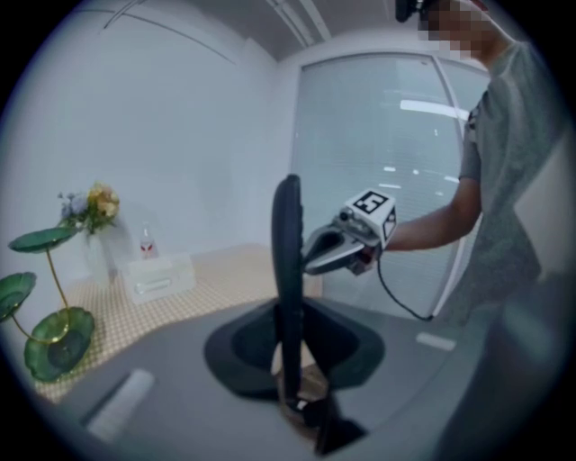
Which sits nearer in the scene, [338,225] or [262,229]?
[338,225]

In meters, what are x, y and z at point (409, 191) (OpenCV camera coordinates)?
(0.646, -0.209, 0.571)

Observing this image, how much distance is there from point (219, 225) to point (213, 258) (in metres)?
0.23

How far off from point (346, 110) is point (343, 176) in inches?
18.08

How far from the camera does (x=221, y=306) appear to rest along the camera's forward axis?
0.38 m

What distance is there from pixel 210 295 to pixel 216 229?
510 millimetres

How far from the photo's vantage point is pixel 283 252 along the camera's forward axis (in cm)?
8.5

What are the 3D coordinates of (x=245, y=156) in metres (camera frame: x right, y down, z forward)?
(-0.317, -0.536, 0.883)

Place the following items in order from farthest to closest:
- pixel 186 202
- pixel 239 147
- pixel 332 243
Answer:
pixel 239 147 → pixel 186 202 → pixel 332 243

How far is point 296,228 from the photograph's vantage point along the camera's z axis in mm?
86

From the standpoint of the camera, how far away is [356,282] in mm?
761

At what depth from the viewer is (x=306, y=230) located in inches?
35.31

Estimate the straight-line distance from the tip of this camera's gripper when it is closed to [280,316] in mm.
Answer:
29

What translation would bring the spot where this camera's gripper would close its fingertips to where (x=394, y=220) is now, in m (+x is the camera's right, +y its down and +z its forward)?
(0.177, -0.071, 0.094)

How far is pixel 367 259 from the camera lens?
22.0cm

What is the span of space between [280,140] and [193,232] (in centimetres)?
87.8

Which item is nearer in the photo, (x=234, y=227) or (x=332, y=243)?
(x=332, y=243)

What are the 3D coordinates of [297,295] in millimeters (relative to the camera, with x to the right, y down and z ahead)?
(5, 43, 84)

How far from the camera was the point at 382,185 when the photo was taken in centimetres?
64.1

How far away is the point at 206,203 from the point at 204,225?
0.13 m

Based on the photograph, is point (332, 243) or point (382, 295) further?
point (382, 295)

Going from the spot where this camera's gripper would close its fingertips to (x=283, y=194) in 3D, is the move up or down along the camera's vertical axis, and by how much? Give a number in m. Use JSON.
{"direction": "up", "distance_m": 0.078}

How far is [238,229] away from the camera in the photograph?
0.97m

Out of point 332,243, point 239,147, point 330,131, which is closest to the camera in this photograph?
point 332,243

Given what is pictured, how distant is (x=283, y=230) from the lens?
0.09 m

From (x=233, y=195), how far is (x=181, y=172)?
36.4cm

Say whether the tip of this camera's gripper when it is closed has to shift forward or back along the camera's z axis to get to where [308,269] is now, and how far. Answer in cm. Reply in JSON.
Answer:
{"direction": "forward", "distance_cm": 7.9}
